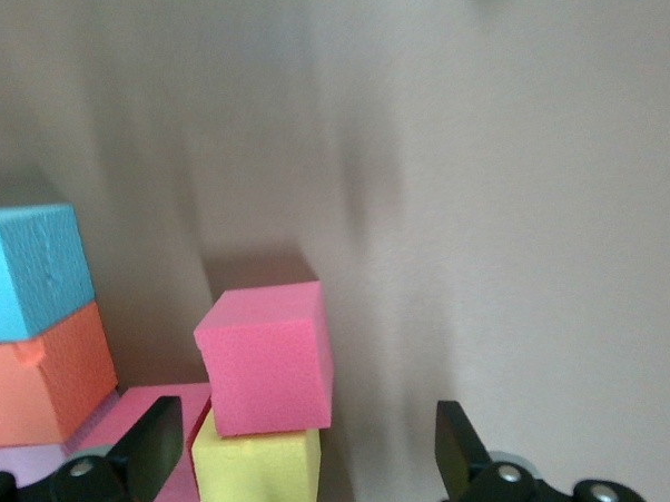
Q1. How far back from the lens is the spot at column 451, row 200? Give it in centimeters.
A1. It's roughly 24.4 cm from the lens.

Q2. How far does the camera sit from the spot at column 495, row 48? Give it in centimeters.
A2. That's 22.4 cm.

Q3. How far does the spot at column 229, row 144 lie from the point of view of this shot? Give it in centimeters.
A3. I'd estimate 24.0 cm.

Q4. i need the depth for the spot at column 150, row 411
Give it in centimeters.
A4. It's roughly 13.5 cm from the lens.

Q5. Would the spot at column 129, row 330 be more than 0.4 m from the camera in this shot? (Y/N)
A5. N

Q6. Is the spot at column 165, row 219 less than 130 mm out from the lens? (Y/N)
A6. N

